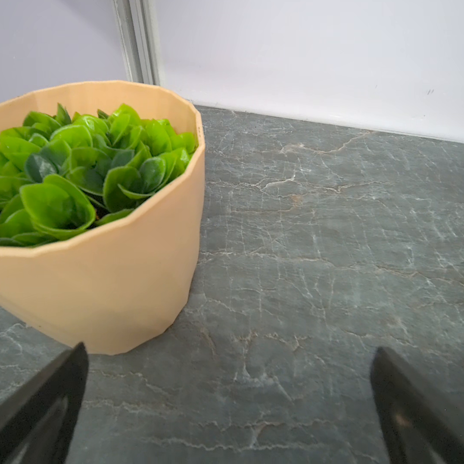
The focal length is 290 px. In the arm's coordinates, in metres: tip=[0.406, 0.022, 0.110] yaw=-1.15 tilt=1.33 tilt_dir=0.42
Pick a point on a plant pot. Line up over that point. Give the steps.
Plant pot: pixel (80, 260)
Going straight down, the gripper lands at: (220, 445)
Offset right in the image ≈ -0.050 m
Offset up in the image ≈ 0.027 m
Image right, in the arm's axes = (cos(yaw), sin(yaw)) = (cos(-1.15), sin(-1.15)) = (0.408, -0.913)
Image up, in the arm's axes = (-sin(yaw), cos(yaw)) = (0.913, 0.408)
Move = offset right × image right + offset up × image up = -0.050 × (0.408, -0.913) + 0.027 × (0.913, 0.408) = (0.004, 0.057) m
New position = tip + move = (0.406, 0.022) + (0.004, 0.057) = (0.410, 0.079) m
Length of the move = √(0.004² + 0.057²) = 0.057 m
Lined up already (within 0.02 m)? 0.057 ≥ 0.02, so no
